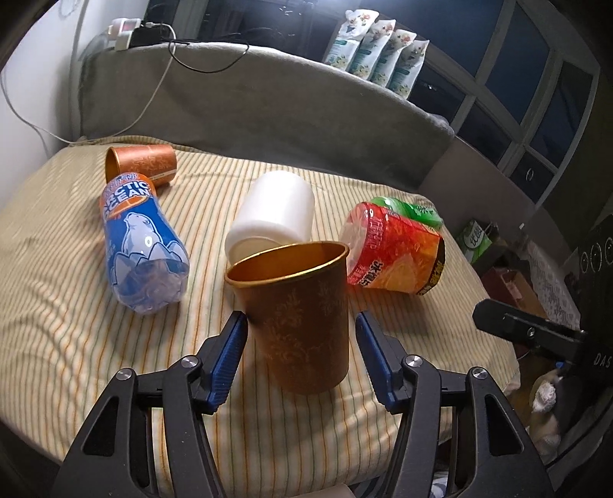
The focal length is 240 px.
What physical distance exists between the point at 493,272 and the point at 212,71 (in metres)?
0.883

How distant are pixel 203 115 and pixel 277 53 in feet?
0.585

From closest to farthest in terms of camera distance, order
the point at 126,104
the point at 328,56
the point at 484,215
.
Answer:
the point at 126,104 → the point at 328,56 → the point at 484,215

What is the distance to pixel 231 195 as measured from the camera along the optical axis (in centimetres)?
29.4

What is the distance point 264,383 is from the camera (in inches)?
6.02

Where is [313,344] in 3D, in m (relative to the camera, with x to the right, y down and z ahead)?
(0.006, 0.045, 0.113)

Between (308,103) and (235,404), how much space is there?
1.500 feet

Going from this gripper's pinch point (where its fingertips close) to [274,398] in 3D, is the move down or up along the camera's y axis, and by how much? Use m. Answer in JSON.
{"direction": "down", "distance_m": 0.069}

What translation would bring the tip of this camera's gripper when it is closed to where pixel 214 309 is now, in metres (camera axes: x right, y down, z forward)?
(-0.072, 0.011, 0.051)

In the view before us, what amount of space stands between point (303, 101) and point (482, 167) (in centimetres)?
53.4

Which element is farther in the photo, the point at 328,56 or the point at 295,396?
the point at 328,56

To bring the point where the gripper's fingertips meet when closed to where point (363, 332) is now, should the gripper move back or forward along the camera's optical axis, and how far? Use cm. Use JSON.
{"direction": "back", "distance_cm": 2.5}

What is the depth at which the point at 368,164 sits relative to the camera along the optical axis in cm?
48.2

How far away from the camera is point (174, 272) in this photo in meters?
0.143

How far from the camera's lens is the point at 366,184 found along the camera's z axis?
42.4cm

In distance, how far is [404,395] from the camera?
6.4 cm

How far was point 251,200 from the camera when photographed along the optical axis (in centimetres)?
19.9

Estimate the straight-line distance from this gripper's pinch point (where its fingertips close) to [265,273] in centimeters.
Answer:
3.8

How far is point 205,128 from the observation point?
1.226ft

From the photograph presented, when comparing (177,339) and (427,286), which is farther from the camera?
(427,286)

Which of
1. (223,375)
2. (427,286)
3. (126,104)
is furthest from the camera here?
(126,104)

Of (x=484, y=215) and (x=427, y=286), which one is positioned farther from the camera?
(x=484, y=215)

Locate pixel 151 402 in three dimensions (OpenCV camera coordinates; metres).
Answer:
(-0.054, 0.053, 0.059)

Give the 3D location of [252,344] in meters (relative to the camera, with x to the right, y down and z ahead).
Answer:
(-0.039, 0.070, 0.172)

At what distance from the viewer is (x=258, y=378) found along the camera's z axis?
15.4 cm

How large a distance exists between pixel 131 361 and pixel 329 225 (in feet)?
0.891

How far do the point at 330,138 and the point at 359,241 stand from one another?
315 millimetres
